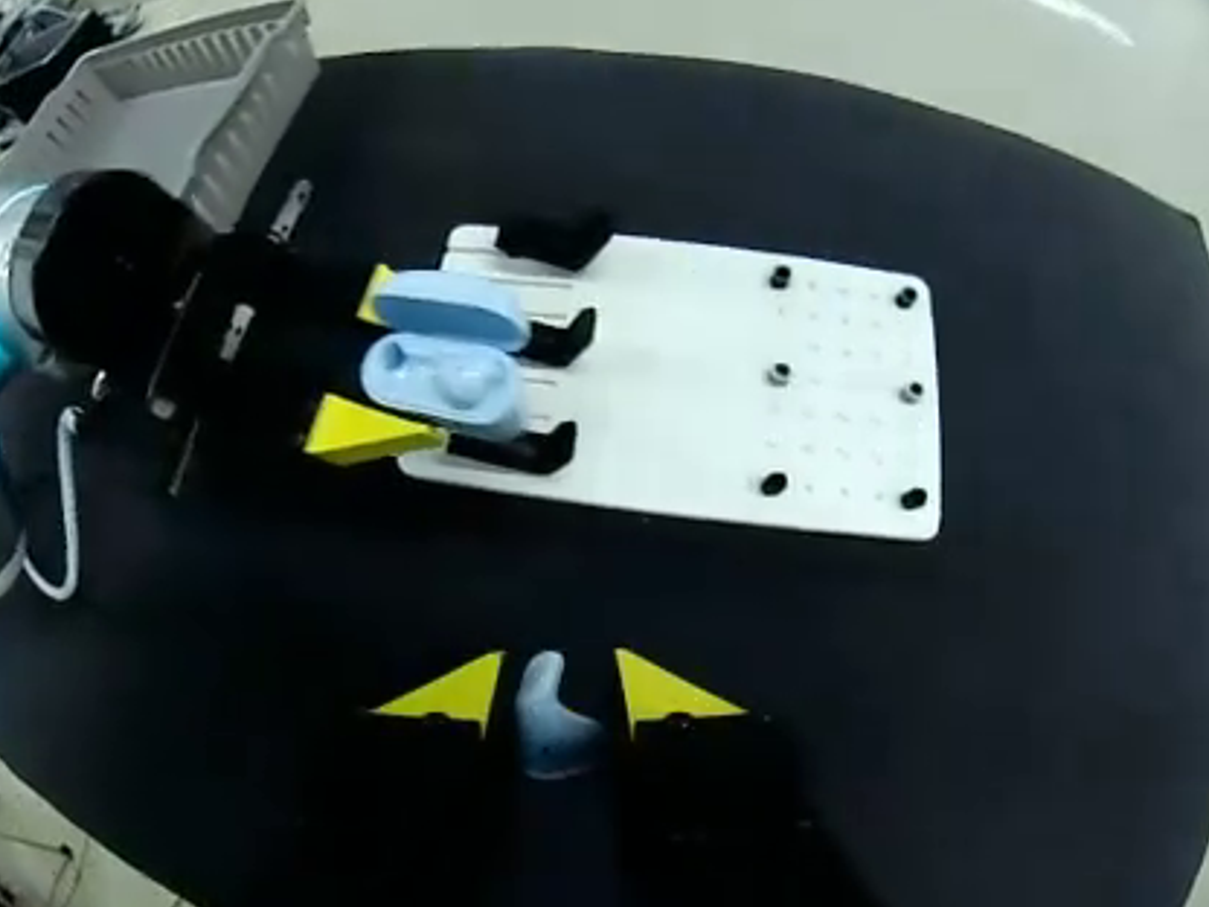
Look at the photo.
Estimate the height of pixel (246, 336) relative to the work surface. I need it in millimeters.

135

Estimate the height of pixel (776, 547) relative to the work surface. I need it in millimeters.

0

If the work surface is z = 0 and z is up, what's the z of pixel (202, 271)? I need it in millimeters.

148

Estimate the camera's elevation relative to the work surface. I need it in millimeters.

308

